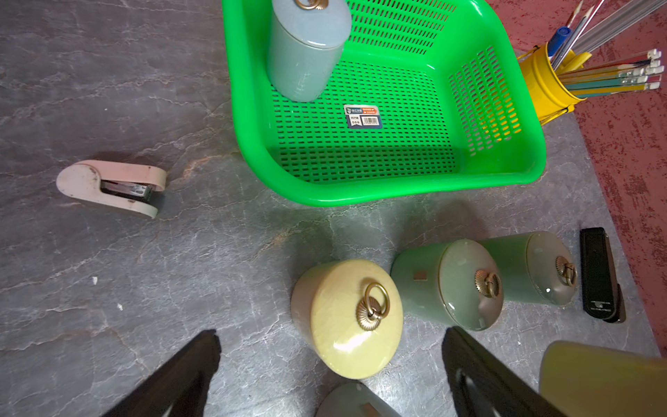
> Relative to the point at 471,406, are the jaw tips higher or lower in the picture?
In the picture, the jaw tips appear higher than the point at 471,406.
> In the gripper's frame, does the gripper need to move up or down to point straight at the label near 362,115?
To aim directly at the label near 362,115, the end effector must shift, in its own frame, up.
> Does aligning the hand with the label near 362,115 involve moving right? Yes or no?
Yes.
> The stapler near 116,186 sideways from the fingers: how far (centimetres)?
For the fingers to line up with the stapler near 116,186, the hand should shift 18.1cm left.
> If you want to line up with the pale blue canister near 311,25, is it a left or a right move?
For alignment with the pale blue canister near 311,25, the direction of travel is left.
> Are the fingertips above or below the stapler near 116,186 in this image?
The fingertips appear below the stapler near 116,186 in the image.
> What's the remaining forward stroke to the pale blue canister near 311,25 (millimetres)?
To be level with the pale blue canister near 311,25, the gripper must still advance 202mm.
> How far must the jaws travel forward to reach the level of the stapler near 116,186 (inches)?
Along the tool axis, the stapler near 116,186 sits beyond the tool tip by 4.8in.
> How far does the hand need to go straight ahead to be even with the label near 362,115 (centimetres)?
Counting only the direction the gripper points, the label near 362,115 is ahead of the jaw tips by 28.6cm.
